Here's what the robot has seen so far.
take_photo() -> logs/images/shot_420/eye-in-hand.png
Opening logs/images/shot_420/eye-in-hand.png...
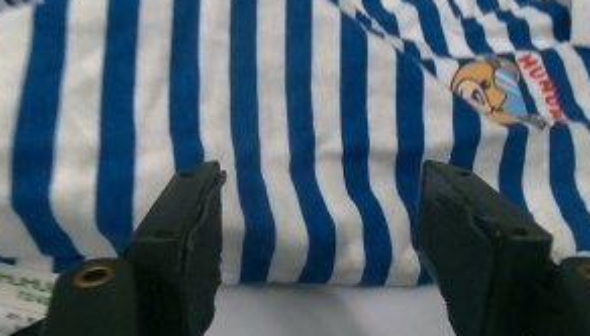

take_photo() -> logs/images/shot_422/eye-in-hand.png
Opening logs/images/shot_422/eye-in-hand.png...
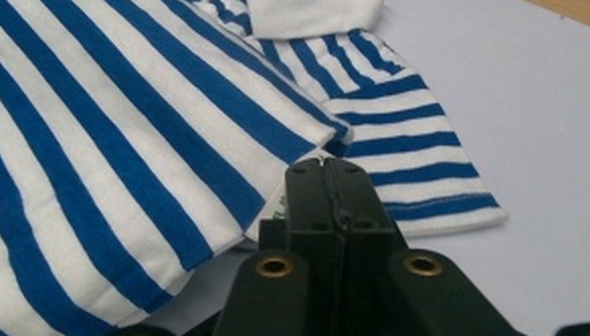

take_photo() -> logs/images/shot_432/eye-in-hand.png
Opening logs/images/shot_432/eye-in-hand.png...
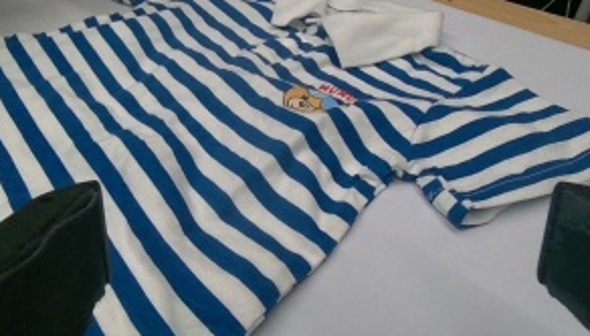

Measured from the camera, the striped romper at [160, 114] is 9.7 inches away.
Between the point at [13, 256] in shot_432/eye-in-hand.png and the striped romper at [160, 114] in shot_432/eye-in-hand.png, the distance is 7.6 inches.
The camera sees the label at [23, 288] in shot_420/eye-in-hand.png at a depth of 5.7 inches.
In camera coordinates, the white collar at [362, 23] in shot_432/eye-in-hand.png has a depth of 11.7 inches.
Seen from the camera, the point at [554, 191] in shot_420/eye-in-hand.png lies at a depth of 6.1 inches.
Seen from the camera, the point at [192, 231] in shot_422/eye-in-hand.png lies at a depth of 4.4 inches.
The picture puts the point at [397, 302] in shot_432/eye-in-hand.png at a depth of 6.3 inches.
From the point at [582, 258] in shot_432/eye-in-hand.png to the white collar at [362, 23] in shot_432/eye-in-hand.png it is 9.7 inches.
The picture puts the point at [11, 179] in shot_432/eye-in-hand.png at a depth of 8.1 inches.
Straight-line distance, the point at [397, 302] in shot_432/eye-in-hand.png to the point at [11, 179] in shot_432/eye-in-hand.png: 7.3 inches.
